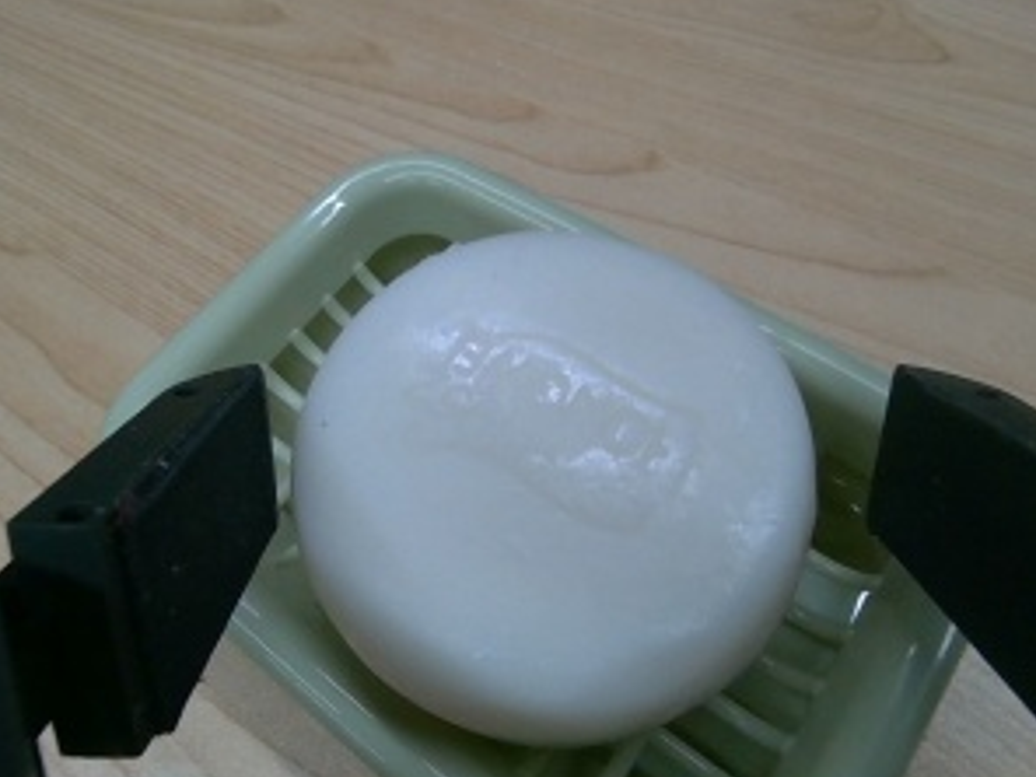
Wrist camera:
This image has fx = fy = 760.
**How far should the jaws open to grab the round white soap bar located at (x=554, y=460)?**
61 mm

